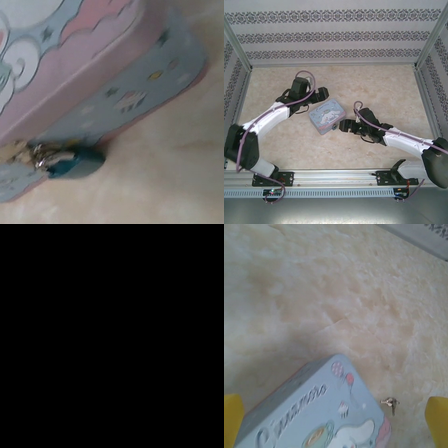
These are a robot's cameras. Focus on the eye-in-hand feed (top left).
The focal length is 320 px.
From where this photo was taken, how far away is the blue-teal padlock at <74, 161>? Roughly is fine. 16 centimetres
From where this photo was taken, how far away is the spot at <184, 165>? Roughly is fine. 16 centimetres
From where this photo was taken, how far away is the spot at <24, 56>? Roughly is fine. 12 centimetres
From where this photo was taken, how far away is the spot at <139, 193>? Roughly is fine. 17 centimetres
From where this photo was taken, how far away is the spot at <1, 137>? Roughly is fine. 13 centimetres
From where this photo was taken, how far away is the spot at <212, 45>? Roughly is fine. 16 centimetres
